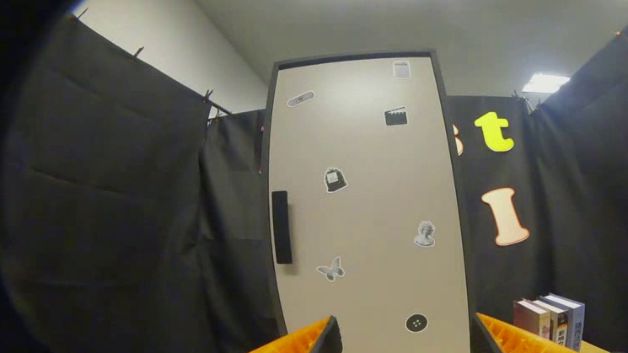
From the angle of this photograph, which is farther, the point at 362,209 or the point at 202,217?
the point at 202,217

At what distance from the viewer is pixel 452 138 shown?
459 millimetres

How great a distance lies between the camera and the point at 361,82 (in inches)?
21.46

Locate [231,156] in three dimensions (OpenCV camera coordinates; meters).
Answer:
(-0.476, -0.132, 1.482)

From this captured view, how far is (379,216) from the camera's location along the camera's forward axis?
1.498 feet

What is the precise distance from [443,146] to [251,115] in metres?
1.284

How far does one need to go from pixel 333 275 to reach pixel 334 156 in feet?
0.807

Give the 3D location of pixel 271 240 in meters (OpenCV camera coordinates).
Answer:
(-0.085, 0.131, 0.488)

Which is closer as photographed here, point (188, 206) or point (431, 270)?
point (431, 270)

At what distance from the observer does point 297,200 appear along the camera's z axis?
50.0cm

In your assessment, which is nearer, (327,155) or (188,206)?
(327,155)

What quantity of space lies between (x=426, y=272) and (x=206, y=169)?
1.277m

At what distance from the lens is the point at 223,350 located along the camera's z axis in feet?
3.344

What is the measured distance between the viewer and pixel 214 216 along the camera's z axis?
1306 mm

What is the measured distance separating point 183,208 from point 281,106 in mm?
955

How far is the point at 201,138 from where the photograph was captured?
4.808 feet

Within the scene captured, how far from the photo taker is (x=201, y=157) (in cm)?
142.5
